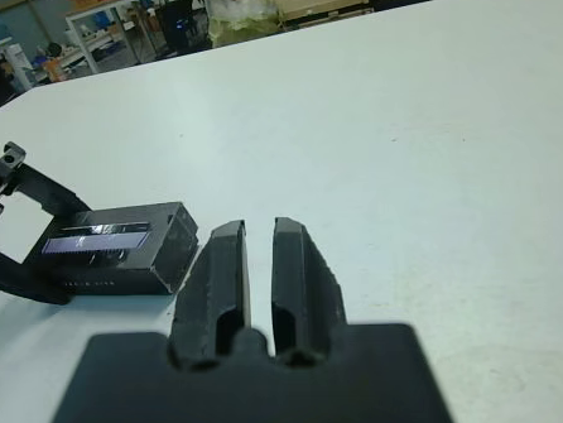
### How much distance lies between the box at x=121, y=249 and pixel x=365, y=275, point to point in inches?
5.8 in

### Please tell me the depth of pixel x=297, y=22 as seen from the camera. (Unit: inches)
104.3 in

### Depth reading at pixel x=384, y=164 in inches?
11.2 in

